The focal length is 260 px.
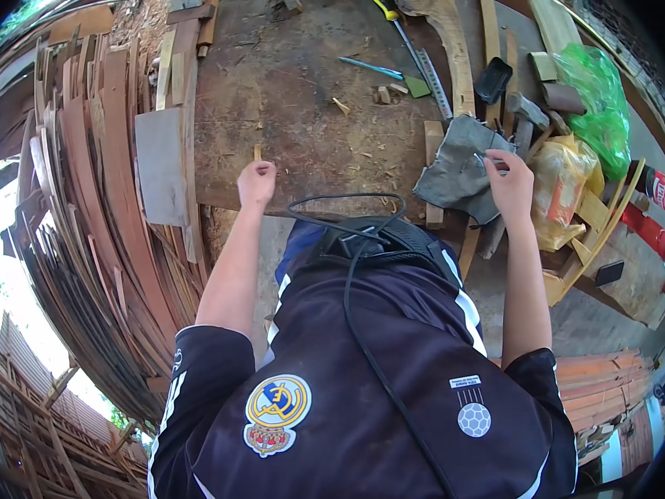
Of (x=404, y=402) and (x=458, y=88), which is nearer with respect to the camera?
(x=404, y=402)

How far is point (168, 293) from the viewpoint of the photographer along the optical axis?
1.84m

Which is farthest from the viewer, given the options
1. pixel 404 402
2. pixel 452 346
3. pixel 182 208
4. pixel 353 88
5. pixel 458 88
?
pixel 182 208

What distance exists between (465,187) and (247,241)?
1.464ft

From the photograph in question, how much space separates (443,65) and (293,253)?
1.766 ft

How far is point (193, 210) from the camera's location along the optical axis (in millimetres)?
666

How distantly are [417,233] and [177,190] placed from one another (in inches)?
21.39

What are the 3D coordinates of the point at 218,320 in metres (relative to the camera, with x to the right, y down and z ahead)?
(-0.160, 0.099, 0.324)

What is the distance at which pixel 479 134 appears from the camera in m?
0.41

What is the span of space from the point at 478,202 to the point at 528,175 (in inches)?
6.70

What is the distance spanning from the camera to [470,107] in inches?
15.23

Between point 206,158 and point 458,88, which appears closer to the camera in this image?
point 458,88

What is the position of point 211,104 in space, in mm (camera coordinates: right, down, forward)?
(-300, -376, 522)

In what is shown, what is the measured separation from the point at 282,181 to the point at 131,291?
2.04 metres

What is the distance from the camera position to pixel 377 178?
21.72 inches

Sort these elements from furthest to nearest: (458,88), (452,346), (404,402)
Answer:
(458,88) > (452,346) > (404,402)

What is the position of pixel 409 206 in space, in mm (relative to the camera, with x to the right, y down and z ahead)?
(179, -101, 568)

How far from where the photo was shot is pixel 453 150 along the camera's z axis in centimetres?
44.3

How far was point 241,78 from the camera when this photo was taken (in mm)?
479

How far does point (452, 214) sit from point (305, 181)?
356 mm

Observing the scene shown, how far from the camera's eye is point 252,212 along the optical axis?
0.45m

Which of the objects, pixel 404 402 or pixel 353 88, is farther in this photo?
pixel 353 88

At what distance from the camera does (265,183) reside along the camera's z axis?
0.50 metres
